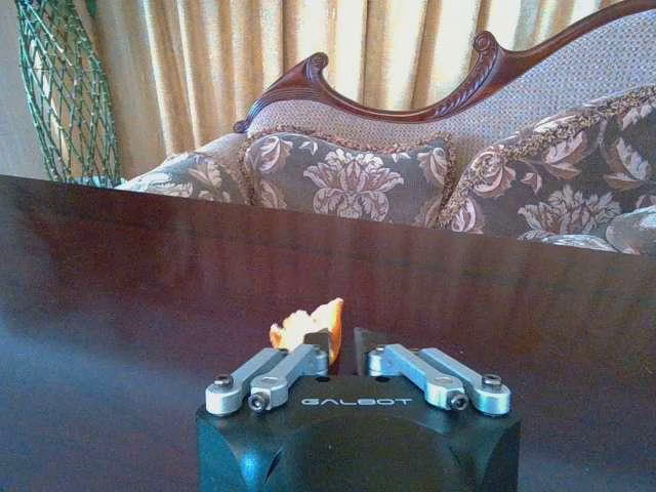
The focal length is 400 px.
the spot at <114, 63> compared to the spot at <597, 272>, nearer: The spot at <597, 272>.
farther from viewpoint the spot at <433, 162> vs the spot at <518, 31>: The spot at <518, 31>.
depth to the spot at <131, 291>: 1 foot.
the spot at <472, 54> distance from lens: 6 feet.
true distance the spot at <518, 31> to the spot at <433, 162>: 3 feet.
